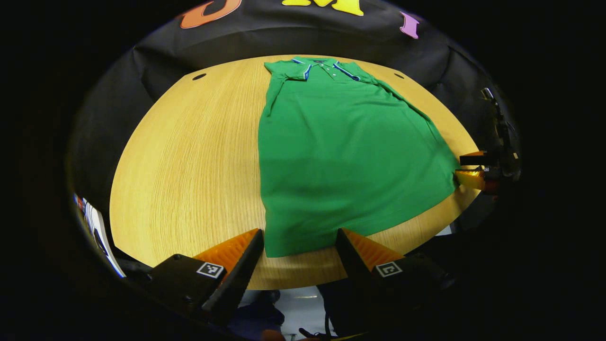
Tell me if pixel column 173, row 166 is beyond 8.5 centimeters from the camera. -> Yep.
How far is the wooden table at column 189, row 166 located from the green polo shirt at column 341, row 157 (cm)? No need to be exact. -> 20
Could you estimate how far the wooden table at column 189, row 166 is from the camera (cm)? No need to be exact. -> 16
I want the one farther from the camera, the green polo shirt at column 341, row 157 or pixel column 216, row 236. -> green polo shirt at column 341, row 157
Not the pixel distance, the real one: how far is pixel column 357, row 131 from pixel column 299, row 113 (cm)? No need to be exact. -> 9
